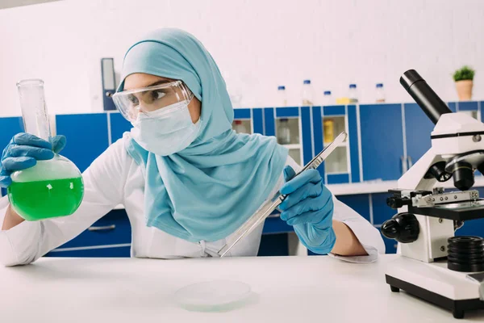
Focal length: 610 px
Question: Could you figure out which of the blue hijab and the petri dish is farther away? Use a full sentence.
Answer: Looking at the blue hijab and the petri dish, the one further back is the blue hijab.

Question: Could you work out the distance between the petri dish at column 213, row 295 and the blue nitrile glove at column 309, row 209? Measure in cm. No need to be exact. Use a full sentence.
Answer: The petri dish at column 213, row 295 and the blue nitrile glove at column 309, row 209 are 20 cm apart.

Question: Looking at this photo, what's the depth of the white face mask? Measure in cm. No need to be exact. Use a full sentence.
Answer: Looking through the camera, the white face mask is about 113 cm away.

